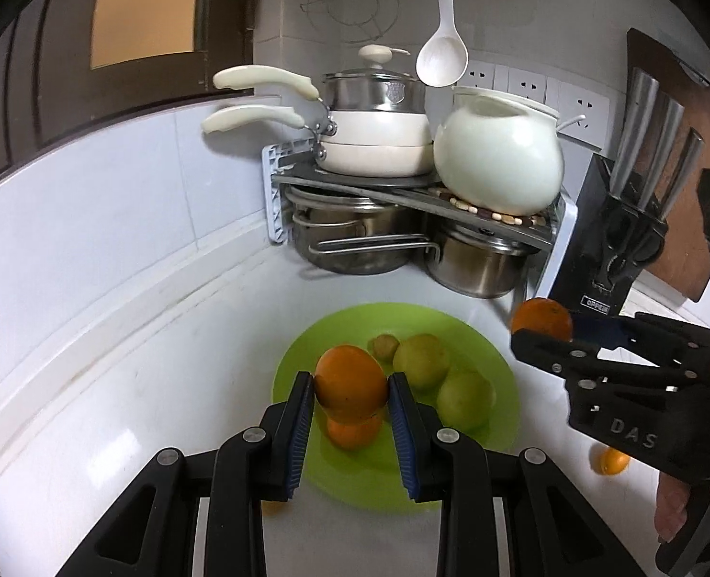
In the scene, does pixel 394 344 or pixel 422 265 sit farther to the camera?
pixel 422 265

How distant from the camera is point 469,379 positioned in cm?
20.7

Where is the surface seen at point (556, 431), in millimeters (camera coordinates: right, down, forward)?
(197, 135, 210)

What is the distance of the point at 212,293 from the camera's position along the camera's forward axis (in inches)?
14.61

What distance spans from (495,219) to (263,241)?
0.35m

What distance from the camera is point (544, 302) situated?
0.15m

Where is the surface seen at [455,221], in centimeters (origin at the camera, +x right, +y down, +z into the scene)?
(12.6, -8.5, 34.9)

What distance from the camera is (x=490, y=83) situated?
1.136 feet

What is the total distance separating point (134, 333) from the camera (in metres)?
0.30

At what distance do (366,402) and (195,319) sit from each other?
30.1 cm

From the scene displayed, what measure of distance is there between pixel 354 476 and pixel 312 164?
0.39m

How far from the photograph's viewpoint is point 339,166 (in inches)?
13.90

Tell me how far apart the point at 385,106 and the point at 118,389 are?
0.45 m

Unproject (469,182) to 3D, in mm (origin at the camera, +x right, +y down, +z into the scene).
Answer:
(117, -109, 271)

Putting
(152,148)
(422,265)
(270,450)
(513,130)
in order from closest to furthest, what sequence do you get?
(270,450)
(513,130)
(152,148)
(422,265)

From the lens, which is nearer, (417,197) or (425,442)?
(425,442)

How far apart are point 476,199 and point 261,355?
0.28 meters

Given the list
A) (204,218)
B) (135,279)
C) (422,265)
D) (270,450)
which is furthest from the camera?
(422,265)

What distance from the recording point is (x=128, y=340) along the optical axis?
28.6cm

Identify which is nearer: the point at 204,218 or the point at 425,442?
the point at 425,442

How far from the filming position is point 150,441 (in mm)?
190

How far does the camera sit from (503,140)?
0.23 meters

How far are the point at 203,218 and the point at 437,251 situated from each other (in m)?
0.32
